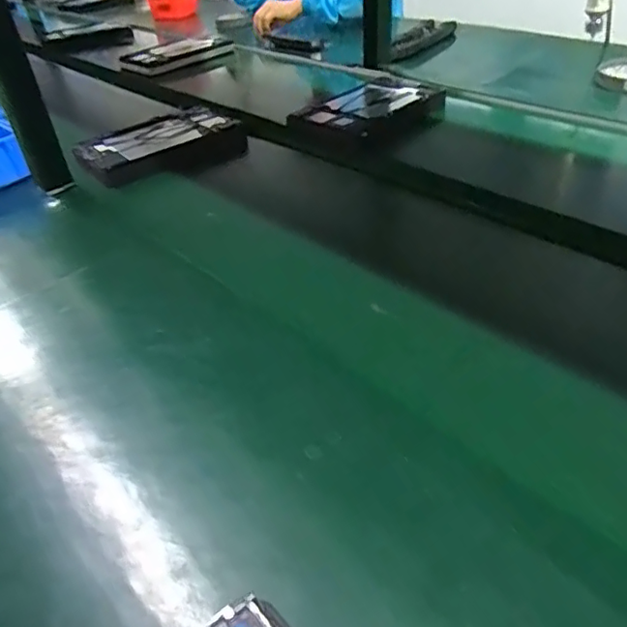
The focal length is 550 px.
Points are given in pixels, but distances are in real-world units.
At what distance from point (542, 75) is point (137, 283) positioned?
994 millimetres

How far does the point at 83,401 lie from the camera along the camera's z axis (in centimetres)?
45.6

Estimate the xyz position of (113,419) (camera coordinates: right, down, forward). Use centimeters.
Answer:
(-16.1, 8.6, 44.1)

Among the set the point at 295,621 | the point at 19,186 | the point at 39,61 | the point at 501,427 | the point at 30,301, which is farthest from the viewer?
the point at 39,61

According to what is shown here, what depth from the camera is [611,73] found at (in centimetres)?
92.8

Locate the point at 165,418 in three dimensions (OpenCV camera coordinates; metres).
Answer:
(-0.119, 0.085, 0.439)

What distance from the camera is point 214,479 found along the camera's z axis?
0.40 m

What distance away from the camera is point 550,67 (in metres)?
1.14

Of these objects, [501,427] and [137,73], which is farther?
[137,73]

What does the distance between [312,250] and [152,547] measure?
36.6 centimetres

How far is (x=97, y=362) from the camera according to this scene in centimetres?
49.8

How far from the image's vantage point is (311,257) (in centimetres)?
61.0

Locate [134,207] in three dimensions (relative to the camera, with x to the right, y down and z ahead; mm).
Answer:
(-245, -145, 745)

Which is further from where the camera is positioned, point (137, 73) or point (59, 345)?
point (137, 73)

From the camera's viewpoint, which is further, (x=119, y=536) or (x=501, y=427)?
(x=501, y=427)

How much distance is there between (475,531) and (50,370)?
380mm

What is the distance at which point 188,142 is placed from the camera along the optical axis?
0.87m

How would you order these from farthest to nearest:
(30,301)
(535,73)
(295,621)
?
1. (535,73)
2. (30,301)
3. (295,621)

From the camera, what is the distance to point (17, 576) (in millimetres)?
345

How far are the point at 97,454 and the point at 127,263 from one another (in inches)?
10.39

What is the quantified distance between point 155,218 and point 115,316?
20.5cm

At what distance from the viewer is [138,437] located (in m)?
0.42

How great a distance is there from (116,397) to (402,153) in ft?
1.94
